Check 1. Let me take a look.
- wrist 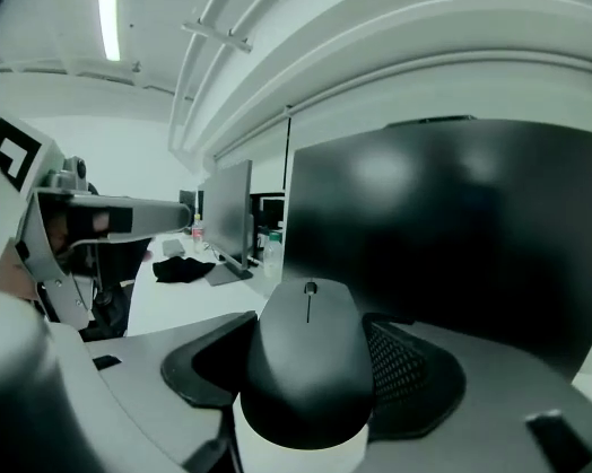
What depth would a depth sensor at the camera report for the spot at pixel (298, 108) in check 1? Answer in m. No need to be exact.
roughly 0.95m
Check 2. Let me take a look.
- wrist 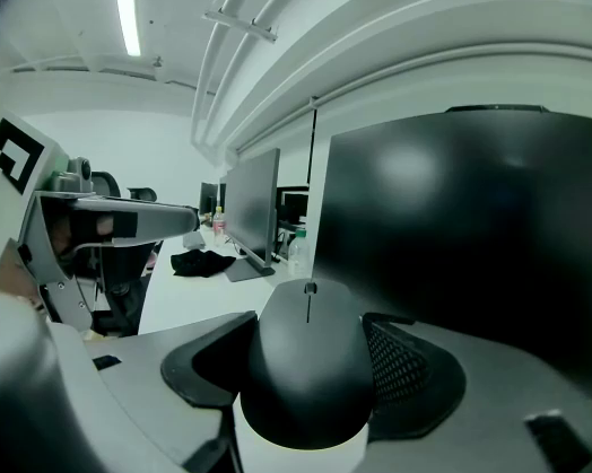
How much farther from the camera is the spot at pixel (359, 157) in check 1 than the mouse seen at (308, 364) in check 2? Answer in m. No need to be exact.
0.17m
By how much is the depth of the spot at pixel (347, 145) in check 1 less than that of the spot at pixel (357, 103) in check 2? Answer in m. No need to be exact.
0.47m
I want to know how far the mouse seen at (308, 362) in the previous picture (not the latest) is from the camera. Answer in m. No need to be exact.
roughly 0.06m
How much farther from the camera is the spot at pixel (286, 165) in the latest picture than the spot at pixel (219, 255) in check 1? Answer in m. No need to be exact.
0.40m
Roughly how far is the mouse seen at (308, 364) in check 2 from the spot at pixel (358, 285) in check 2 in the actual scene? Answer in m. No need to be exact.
roughly 0.20m
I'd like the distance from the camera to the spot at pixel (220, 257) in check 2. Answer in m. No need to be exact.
roughly 0.74m
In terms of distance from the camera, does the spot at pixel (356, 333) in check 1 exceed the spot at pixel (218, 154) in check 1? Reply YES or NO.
NO
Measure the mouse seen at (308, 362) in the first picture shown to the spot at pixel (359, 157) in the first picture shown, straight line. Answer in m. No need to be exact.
roughly 0.26m
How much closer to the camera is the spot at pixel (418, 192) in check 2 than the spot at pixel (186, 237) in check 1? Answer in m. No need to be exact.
1.17m
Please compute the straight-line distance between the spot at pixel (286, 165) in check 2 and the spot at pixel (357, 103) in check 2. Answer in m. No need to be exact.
roughly 0.72m
